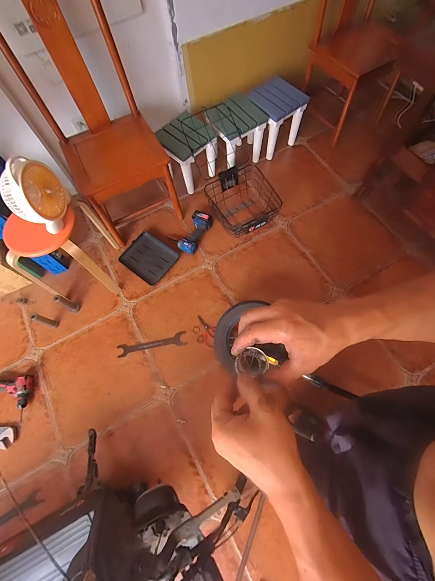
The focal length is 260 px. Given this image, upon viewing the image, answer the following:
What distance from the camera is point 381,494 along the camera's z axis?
38.4cm

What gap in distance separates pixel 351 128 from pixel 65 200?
5.275 ft

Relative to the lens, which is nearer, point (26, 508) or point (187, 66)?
point (26, 508)

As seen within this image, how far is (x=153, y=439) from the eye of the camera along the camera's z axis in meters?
1.104

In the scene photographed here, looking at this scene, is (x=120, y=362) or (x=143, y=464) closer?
(x=143, y=464)

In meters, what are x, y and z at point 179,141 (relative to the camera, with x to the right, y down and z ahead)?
(-0.199, -0.772, 1.355)

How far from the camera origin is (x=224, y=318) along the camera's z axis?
1170 millimetres

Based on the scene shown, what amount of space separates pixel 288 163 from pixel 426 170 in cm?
74.6

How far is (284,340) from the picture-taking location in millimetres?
282

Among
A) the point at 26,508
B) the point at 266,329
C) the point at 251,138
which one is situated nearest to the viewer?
the point at 266,329

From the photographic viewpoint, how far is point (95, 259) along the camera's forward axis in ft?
4.711

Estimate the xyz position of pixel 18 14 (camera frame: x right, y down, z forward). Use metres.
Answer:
(-0.715, -0.989, 0.942)

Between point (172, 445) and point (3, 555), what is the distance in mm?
560

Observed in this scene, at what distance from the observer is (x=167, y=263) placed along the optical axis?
139.3 centimetres

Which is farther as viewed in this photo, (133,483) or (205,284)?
(205,284)

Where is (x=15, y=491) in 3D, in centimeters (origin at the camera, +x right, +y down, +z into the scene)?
(-80.0, 79.5, 102.7)

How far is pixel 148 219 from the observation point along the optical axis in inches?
57.37

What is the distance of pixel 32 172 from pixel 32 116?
2.096ft

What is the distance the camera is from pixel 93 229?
150.0cm

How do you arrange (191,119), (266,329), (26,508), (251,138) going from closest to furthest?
(266,329)
(26,508)
(191,119)
(251,138)

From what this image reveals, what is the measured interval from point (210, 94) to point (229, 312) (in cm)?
148.4

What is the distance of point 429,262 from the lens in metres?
1.226

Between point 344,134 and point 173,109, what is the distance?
103.2cm
